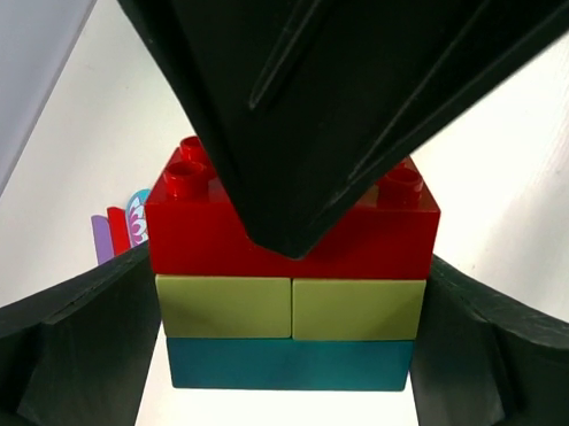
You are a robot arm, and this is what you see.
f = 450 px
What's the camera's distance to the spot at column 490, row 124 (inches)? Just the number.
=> 12.2
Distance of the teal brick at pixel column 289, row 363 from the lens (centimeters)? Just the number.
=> 11.8
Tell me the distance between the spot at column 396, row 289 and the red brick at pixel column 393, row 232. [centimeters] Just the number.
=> 1.6
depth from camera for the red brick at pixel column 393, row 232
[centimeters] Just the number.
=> 9.8
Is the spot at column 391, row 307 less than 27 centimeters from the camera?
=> Yep.
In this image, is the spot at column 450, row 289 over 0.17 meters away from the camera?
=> Nope.
